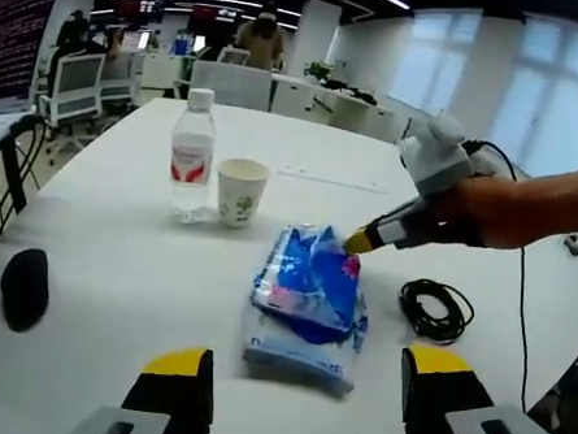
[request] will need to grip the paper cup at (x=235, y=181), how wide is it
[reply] Just about 0.056 meters.
